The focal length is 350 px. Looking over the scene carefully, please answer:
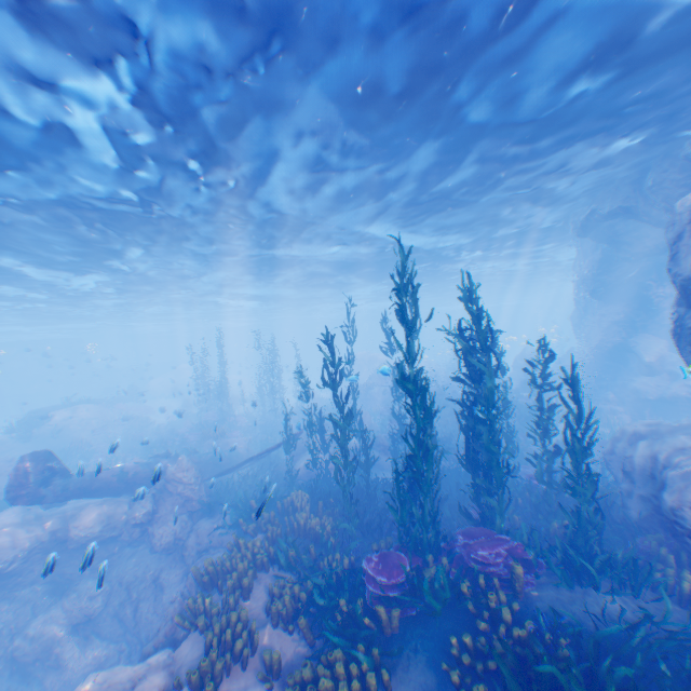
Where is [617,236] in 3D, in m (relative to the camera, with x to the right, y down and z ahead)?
(14.83, -5.93, 18.88)

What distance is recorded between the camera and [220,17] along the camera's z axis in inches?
254

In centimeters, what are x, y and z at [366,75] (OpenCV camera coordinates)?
(50, -637, 814)

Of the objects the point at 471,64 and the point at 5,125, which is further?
the point at 5,125

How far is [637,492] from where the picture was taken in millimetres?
9062

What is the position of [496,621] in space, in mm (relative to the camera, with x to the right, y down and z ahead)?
(2817, 5159, 6461)

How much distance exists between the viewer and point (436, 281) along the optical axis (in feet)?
126

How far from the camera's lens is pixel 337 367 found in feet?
33.2

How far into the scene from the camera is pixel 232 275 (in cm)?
2720

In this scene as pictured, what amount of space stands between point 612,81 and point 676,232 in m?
4.41

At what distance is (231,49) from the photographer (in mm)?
7137

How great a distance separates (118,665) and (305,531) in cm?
505

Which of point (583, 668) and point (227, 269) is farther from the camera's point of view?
point (227, 269)

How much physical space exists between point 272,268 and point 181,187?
13283mm

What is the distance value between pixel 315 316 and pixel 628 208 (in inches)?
2197

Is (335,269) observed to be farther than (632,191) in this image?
Yes

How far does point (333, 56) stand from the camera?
7.54 m

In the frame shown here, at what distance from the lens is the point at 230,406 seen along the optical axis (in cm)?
3142

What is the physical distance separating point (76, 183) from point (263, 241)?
9.03 metres

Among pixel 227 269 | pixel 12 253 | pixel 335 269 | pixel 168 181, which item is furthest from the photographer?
pixel 335 269

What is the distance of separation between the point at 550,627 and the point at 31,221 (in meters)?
21.2

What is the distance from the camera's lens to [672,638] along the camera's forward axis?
5695 millimetres

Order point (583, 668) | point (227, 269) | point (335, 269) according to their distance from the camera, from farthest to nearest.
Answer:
point (335, 269)
point (227, 269)
point (583, 668)
